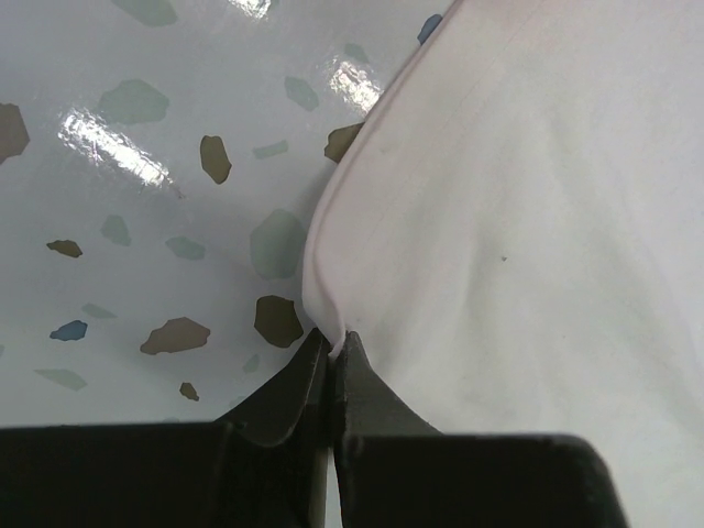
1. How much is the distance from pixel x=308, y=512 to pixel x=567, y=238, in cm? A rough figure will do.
about 14 centimeters
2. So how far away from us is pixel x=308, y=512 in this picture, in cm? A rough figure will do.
about 7 centimeters
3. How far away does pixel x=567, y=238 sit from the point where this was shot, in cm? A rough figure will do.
about 16 centimeters
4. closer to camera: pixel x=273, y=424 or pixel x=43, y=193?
pixel x=273, y=424
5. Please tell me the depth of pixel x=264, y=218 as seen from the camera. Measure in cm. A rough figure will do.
about 14 centimeters
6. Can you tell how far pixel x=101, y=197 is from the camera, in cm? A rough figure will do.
about 12 centimeters
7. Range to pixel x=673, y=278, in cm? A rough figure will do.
about 18 centimeters
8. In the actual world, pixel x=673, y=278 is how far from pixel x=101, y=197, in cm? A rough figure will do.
about 22 centimeters
